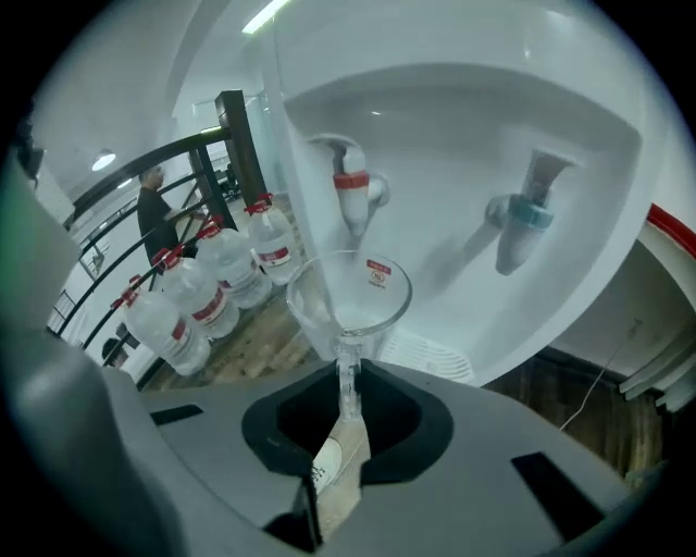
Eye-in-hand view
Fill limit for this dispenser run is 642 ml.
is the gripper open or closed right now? It looks partly open, with the jaws around the stem of the clear cup.
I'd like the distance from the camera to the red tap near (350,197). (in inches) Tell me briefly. I'd say 4.0 inches.
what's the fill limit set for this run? 642 ml
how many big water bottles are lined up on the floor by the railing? There are four big water bottles.
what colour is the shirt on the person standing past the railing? The shirt is black.
